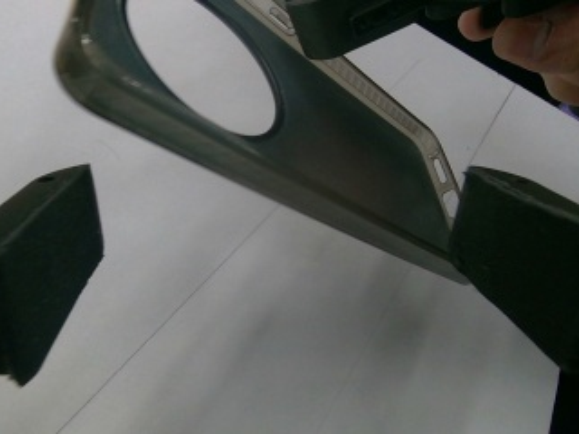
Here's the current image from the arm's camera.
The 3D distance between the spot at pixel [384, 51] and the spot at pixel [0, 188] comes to 351 millimeters.
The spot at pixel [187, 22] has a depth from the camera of 329 millimeters.
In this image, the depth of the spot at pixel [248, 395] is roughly 191 millimeters.
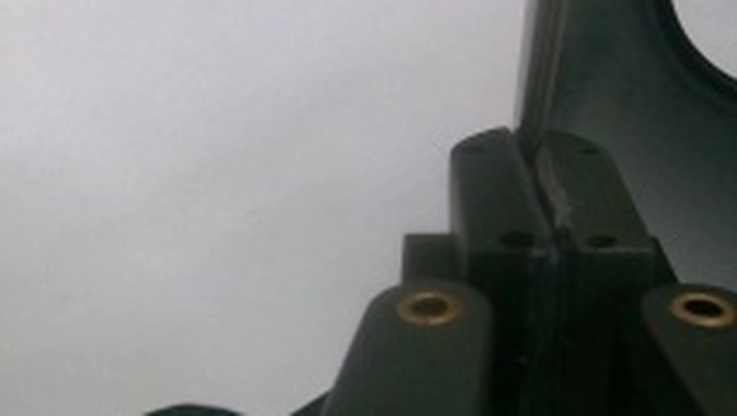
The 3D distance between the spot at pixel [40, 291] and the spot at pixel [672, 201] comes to 197 millimeters.
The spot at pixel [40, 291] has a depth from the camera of 250 millimeters.
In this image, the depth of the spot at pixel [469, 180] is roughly 103 millimeters.
